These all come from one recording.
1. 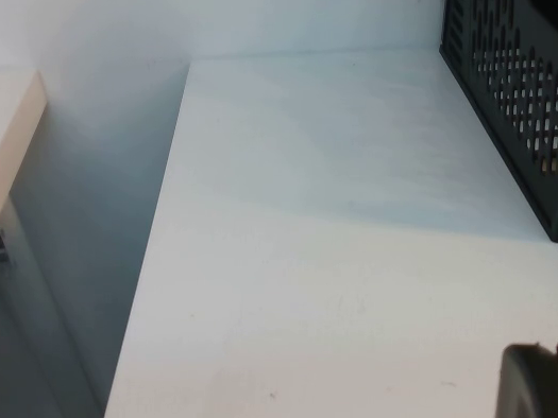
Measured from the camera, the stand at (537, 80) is 379 millimeters away.
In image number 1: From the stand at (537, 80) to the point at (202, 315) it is 237 millimeters.
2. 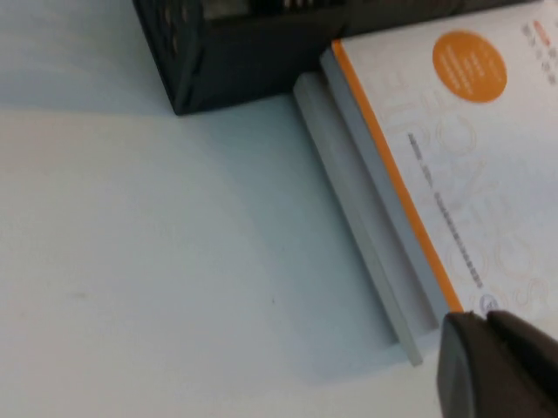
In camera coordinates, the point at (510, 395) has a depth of 76 millimeters.
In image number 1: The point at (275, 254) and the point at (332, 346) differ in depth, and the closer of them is the point at (332, 346).
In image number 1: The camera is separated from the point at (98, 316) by 792 millimeters.
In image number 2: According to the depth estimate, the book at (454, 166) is 291 millimeters from the camera.
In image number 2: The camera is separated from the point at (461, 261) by 275 millimeters.
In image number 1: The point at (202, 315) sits 340 millimeters from the camera.
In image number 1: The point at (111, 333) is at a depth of 813 millimeters.
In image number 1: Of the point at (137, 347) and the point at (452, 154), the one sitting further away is the point at (452, 154).
